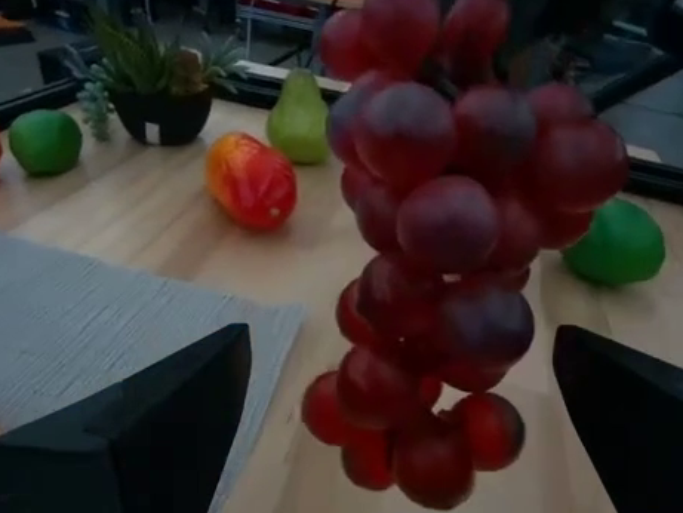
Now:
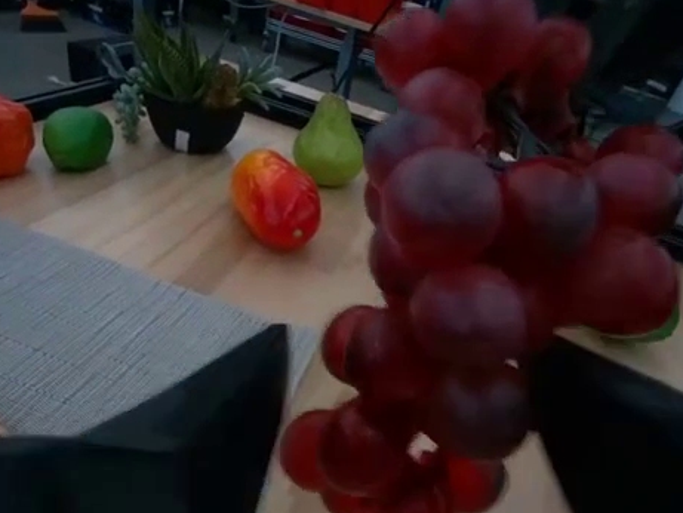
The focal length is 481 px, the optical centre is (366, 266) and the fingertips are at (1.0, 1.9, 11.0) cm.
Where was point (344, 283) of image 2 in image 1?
[327, 257]
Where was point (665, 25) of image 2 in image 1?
out of view
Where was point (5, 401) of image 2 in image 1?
out of view
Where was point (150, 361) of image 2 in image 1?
[138, 350]
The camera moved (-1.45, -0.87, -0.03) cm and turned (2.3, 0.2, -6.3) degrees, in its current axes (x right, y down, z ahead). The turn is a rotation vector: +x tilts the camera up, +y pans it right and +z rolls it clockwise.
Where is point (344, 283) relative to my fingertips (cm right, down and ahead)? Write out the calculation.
In image 1: (327, 257)
Lens distortion: small
With the camera's turn undone = (327, 257) rotated by (-2.3, -0.2, 6.3) degrees = (325, 272)
Shift in x = 325 − 344 = -19 px
Pixels from centre = 325 − 366 = -41 px
Depth = (focal length × move right − pixels from centre × move ahead) ÷ shift = (481 × (-1.45) − (-41) × (-0.03)) ÷ (-19) = (-697.45 − 1.23) ÷ (-19) = -698.68 ÷ (-19) = 36.8 cm
Right of the camera = (x − centre x) × depth ÷ focal length = (344 − 366) × 36.8 ÷ 481 = -1.7 cm
Down from the camera = (y − centre y) × depth ÷ focal length = (283 − 266) × 36.8 ÷ 481 = 1.3 cm
From the fingertips = (right, down, depth) − fingertips = (-1.7, 1.3, 36.8) − (1.0, 1.9, 11.0) = (-2.7, -0.6, 25.8) cm
Between the fingers? no
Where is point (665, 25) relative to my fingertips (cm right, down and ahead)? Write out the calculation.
In image 1: out of view, so can't triangulate
Depth ≈ 14.3 cm
Right of the camera ≈ 9.0 cm
Down from the camera ≈ -7.3 cm
From the fingertips = (right, down, depth) − fingertips = (9.0, -7.3, 14.3) − (1.0, 1.9, 11.0) = (8.0, -9.2, 3.3) cm
Between the fingers? no
